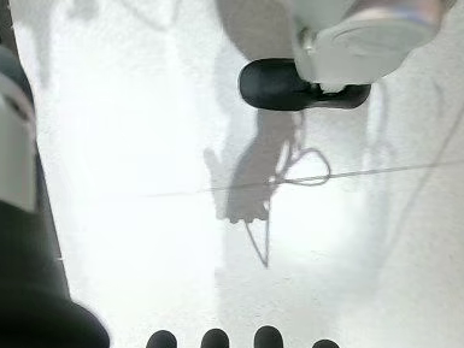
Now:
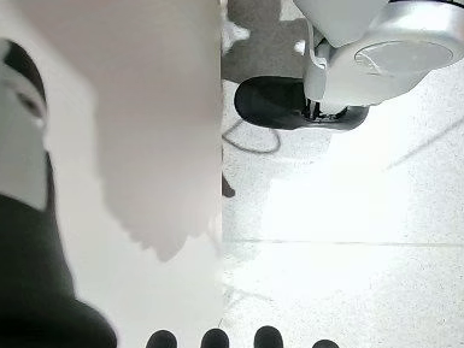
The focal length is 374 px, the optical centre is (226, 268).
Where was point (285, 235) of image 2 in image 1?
[119, 193]
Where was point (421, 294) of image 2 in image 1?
[252, 237]
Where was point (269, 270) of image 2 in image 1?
[111, 229]
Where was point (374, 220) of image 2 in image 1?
[196, 171]
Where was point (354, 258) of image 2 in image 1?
[187, 209]
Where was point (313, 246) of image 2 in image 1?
[147, 201]
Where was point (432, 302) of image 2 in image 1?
[263, 243]
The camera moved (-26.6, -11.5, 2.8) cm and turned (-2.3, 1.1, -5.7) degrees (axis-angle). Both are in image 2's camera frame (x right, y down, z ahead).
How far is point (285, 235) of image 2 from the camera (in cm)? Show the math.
In image 1: (119, 193)
Lens distortion: small
Without the rotation = (119, 193) rotated by (2.3, -1.1, 5.7) degrees = (119, 166)
Shift in x = 119 - 285 = -166 px
Pixels from centre = 119 - 226 = -107 px
Depth = (focal length * move right - pixels from centre * move ahead) / shift = (374 * (-26.6) - (-107) * 2.8) / (-166) = (-9948.4 - (-299.6)) / (-166) = -9648.8 / (-166) = 58.1 cm
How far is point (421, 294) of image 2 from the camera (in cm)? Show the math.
In image 1: (252, 237)
Lens distortion: too large to triangulate
Estimated depth: about 59.8 cm
